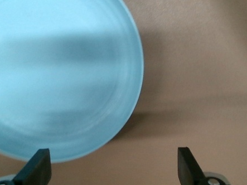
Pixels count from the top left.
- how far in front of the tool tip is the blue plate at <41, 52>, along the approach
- 6.7 cm
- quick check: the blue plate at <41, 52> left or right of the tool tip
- left
